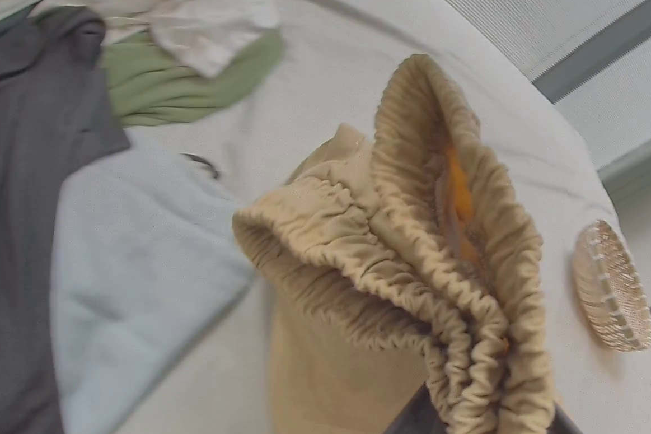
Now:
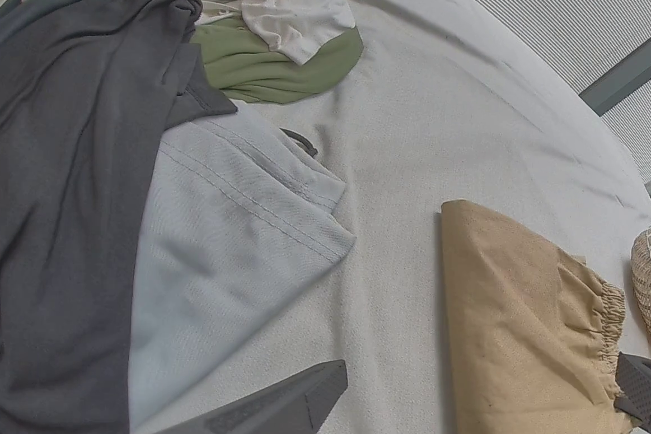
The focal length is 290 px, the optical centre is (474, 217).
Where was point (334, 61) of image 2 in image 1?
[248, 69]
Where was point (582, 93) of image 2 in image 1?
[538, 79]
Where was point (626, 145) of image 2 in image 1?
[581, 132]
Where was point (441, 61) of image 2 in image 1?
[374, 55]
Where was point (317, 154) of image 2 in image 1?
[222, 176]
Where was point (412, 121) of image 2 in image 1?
[331, 128]
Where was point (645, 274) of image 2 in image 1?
[585, 270]
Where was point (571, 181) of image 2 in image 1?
[513, 177]
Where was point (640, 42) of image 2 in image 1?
[598, 30]
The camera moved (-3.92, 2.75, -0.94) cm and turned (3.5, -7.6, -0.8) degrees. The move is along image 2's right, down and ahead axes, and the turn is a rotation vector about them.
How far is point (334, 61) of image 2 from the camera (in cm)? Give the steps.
In image 1: (248, 69)
Lens distortion: too large to triangulate
Depth ≈ 24.7 cm
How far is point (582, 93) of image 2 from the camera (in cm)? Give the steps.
In image 1: (538, 79)
Lens distortion: too large to triangulate
Depth ≈ 135.6 cm
